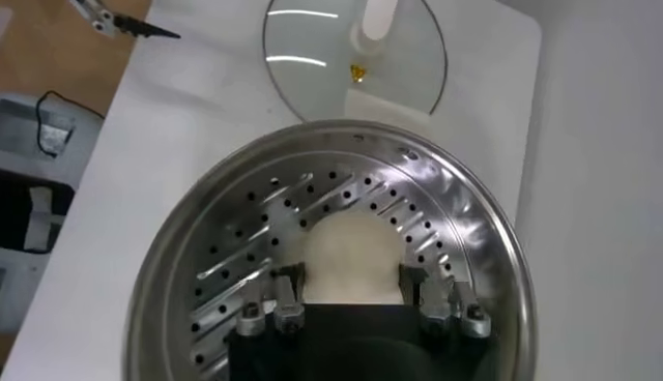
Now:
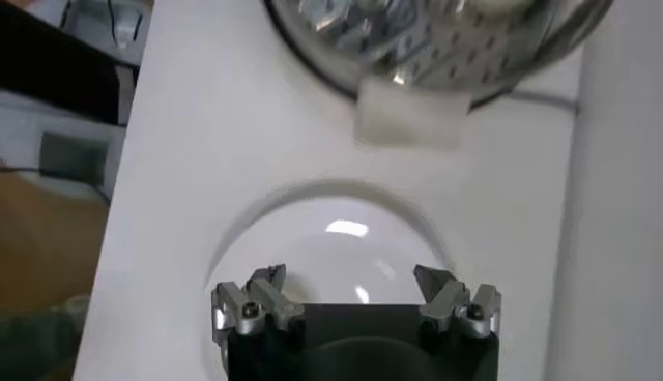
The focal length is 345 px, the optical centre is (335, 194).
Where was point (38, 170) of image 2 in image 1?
out of view
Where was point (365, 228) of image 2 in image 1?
out of view
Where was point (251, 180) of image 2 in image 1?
out of view
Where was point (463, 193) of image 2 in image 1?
out of view
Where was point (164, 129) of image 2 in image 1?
out of view
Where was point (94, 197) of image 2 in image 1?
out of view
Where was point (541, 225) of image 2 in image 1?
out of view
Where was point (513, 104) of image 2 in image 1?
hidden
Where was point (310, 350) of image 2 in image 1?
on the gripper
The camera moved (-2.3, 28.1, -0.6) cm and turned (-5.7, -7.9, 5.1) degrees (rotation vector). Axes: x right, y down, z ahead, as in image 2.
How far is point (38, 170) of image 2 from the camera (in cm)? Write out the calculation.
Match in image 1: out of view, so can't triangulate
Estimated depth ~ 90.2 cm
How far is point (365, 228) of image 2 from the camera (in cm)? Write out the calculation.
Match in image 1: out of view, so can't triangulate
Estimated depth ~ 43.5 cm
